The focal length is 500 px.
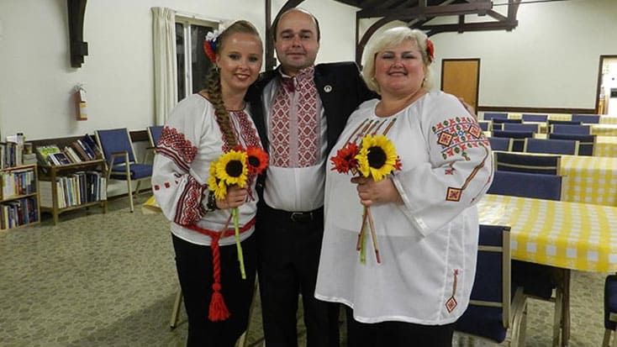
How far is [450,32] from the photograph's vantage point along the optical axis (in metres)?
13.4

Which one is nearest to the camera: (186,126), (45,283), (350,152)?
(350,152)

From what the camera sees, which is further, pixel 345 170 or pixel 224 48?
pixel 224 48

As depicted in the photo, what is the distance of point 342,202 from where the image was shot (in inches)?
61.6

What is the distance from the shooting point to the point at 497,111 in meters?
13.2

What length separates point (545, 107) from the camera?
502 inches

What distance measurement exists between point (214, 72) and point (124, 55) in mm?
4937

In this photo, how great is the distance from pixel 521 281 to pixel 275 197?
4.15 feet

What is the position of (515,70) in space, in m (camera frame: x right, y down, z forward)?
(5.32, -2.63, 12.87)

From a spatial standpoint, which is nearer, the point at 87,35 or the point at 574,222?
the point at 574,222

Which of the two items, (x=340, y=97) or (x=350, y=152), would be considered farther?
(x=340, y=97)

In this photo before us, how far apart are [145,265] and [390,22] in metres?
10.3

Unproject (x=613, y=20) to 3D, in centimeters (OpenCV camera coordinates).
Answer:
(714, -358, 1174)

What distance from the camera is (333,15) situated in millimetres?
10680

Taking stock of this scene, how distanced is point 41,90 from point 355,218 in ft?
16.3

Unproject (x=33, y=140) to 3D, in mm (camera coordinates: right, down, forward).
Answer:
(-2909, -346, 5297)

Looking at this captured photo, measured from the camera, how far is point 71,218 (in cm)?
525

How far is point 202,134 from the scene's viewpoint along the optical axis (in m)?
1.66

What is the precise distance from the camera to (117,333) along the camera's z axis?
2.74 meters

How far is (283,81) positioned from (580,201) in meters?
3.02

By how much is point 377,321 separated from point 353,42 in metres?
10.8

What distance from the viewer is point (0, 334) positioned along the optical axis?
273 cm

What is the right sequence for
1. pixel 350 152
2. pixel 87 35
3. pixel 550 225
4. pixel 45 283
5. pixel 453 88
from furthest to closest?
pixel 453 88
pixel 87 35
pixel 45 283
pixel 550 225
pixel 350 152
